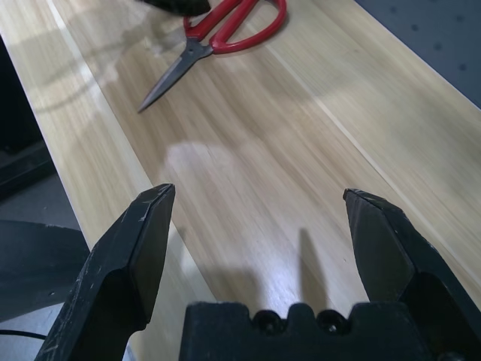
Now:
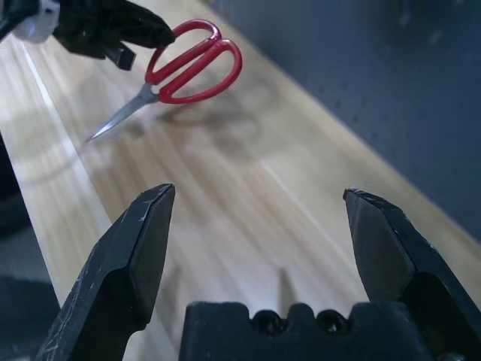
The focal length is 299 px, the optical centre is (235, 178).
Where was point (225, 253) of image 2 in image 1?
[277, 208]
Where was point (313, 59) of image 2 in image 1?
out of view
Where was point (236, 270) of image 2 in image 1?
[291, 227]
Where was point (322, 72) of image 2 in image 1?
out of view
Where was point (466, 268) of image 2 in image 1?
out of view
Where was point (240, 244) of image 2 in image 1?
[294, 198]
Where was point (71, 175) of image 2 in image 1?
[95, 115]
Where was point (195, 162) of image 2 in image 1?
[237, 100]
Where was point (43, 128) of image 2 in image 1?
[61, 61]
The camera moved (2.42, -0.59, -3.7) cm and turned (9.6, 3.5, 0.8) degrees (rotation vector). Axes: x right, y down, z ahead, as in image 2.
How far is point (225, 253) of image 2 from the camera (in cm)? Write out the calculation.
Same point in image 1: (277, 208)
Lens distortion: small
Without the rotation = (277, 208) rotated by (-9.6, -3.5, -0.8) degrees = (260, 259)
Disparity in x = 260 - 225 = 35 px
Pixels from centre = 260 - 235 = 25 px
Depth = (focal length * move right - pixels from centre * move ahead) / disparity = (299 * 2.42 - 25 * (-3.7)) / 35 = (723.58 - (-92.5)) / 35 = 816.08 / 35 = 23.3 cm
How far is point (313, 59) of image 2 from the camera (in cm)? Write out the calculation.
Same point in image 1: out of view, so can't triangulate
Depth by eye: about 29.6 cm
